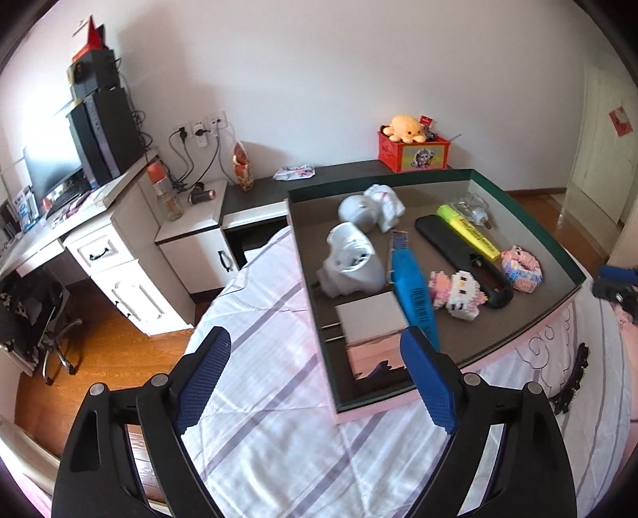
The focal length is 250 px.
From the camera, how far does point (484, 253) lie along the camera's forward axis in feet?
0.774

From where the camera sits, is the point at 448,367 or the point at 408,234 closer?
the point at 448,367

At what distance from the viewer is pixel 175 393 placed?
0.061 metres

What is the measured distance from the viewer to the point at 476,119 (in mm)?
1107

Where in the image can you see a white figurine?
(370, 207)

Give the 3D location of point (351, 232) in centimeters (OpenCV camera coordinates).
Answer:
(3.4, -2.7, 21.6)

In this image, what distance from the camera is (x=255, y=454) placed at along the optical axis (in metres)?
0.133

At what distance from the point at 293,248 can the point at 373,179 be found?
0.129m

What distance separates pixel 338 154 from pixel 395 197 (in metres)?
1.047

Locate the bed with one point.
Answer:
(271, 359)

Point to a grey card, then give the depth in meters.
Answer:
[370, 317], 0.185 meters

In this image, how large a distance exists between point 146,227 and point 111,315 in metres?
0.843

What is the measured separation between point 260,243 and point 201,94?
0.757 meters

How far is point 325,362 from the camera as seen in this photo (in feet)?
0.436

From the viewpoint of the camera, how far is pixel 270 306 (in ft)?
0.760

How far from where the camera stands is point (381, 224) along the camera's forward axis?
275mm

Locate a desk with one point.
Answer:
(99, 223)

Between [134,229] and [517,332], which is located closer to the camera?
[517,332]

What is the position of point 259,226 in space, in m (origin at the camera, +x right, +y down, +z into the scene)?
(-0.221, -0.149, 0.990)

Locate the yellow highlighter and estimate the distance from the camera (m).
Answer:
(468, 233), 0.255 m

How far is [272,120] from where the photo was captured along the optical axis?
1.001 metres

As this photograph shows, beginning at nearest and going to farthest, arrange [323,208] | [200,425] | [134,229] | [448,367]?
[448,367] → [200,425] → [323,208] → [134,229]

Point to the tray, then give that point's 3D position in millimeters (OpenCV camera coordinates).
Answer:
(518, 210), at (260, -65, 225)
